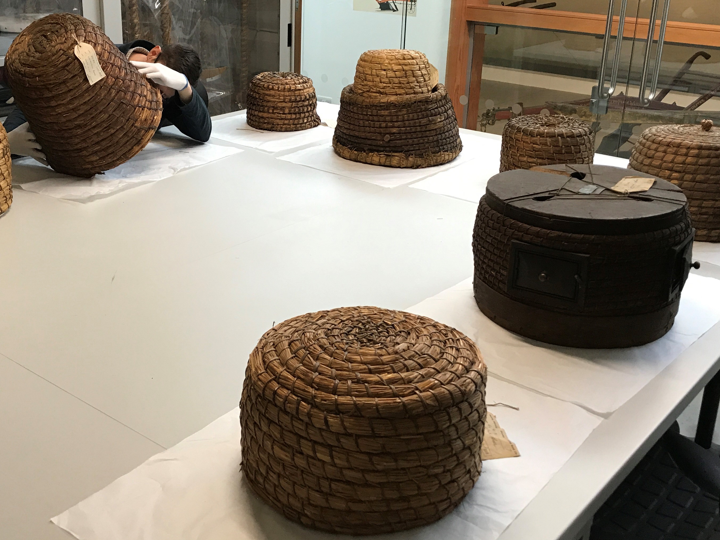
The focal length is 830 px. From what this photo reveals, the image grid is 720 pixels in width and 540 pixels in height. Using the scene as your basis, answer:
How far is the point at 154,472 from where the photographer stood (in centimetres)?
99

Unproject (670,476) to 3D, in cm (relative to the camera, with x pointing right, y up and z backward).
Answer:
(52, -34, -144)

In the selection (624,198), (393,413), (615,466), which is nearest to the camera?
(393,413)

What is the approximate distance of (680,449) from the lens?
1.51 metres

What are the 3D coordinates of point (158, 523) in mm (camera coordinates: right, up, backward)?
(-222, -279, -915)

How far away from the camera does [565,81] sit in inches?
146

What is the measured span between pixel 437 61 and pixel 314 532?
3.38m

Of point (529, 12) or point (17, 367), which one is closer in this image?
point (17, 367)

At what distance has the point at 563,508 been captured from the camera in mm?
965

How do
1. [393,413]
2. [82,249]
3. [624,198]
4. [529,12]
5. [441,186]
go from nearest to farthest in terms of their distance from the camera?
[393,413] → [624,198] → [82,249] → [441,186] → [529,12]

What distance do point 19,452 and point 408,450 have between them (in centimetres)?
50

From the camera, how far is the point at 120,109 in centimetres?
196

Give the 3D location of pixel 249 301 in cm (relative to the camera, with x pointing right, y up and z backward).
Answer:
(-19, -6, -145)

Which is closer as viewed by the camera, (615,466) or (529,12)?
(615,466)

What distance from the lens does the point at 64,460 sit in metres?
1.01

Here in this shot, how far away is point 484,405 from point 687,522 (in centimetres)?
57

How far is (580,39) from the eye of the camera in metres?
3.60

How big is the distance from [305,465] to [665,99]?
3030 millimetres

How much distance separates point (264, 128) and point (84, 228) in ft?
3.03

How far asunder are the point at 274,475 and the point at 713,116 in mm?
3018

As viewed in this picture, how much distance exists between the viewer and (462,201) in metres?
2.02

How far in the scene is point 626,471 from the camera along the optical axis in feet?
3.50
